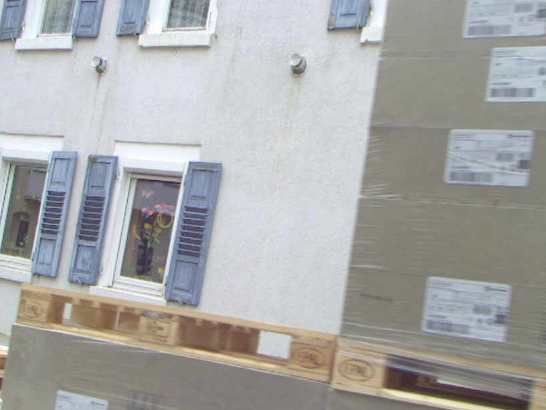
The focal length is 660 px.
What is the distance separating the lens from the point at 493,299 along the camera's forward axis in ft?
6.32

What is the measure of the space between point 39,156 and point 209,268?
9.85ft

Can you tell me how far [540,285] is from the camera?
5.81 ft

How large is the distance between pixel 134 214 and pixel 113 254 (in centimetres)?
56

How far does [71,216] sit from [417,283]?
22.5 ft

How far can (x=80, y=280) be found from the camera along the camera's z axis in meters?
7.76

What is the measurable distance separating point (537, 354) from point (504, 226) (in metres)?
0.33

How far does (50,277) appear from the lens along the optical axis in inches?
313

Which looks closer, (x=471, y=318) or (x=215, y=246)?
(x=471, y=318)

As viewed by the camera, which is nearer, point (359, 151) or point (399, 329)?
point (399, 329)

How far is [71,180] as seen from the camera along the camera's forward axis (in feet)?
26.7

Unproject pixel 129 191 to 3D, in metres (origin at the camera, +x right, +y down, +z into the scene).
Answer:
(-1.74, -0.15, 7.94)

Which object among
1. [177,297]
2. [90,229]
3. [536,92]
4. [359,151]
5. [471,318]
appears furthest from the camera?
[90,229]

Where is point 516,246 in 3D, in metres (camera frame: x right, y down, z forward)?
(0.64, 0.11, 1.80)

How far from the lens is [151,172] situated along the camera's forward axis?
773 cm

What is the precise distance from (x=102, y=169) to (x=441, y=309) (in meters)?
6.62

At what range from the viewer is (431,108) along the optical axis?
6.44 feet

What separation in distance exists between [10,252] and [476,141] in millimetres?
8243

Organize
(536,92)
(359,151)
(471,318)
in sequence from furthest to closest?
(359,151) > (536,92) > (471,318)

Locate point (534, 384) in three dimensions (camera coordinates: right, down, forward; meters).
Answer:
(0.69, 0.46, 1.76)

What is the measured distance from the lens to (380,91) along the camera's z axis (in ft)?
6.54

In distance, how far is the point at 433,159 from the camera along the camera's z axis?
1.95 m

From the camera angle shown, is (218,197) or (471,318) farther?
(218,197)
